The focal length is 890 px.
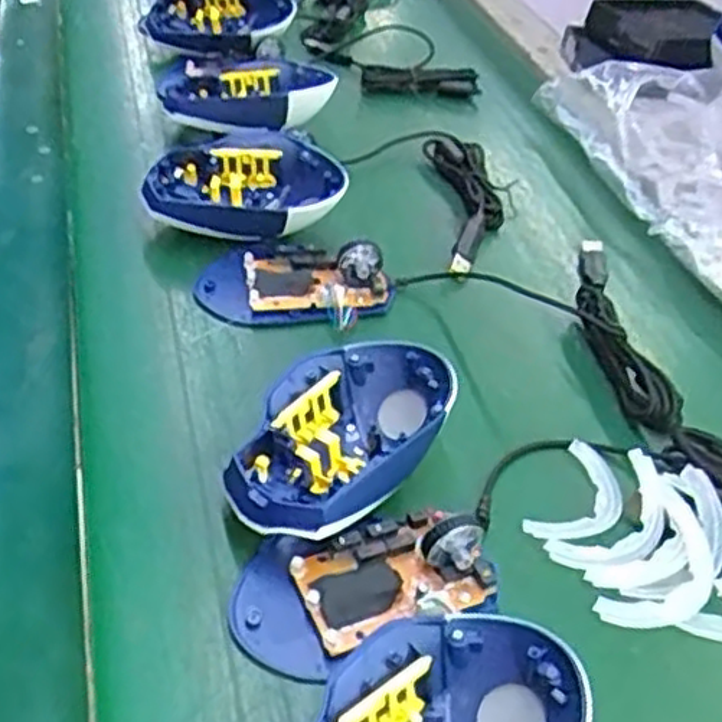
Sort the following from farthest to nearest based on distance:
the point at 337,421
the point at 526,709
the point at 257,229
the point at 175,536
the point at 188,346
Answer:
the point at 257,229 > the point at 188,346 > the point at 337,421 > the point at 175,536 > the point at 526,709

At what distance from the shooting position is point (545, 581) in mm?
386

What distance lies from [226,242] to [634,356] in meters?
0.24

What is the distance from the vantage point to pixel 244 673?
338 mm

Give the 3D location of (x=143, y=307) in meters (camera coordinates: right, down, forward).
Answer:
(-0.124, -0.030, 0.500)

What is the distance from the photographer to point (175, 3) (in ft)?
2.40

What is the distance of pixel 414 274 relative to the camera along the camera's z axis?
1.721 ft

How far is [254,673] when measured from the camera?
0.34 m

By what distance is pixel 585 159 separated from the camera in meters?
0.64

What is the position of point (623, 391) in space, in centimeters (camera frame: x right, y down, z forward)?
(13.8, 1.6, 47.1)

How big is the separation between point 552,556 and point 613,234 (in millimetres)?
264

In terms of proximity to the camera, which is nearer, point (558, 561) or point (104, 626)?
point (104, 626)

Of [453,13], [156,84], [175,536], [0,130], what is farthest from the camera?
[453,13]

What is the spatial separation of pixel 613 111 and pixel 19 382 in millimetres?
445

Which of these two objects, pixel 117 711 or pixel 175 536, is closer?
pixel 117 711

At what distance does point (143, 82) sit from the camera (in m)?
0.70

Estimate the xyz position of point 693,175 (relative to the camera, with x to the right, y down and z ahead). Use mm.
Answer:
(229, -128, 617)

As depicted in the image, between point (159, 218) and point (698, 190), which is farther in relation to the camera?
point (698, 190)

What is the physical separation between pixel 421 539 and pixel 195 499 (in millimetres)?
105

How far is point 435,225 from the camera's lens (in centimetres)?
57.3

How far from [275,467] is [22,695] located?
0.14 m

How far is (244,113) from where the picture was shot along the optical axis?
1.995 ft

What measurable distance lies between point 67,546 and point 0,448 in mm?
66
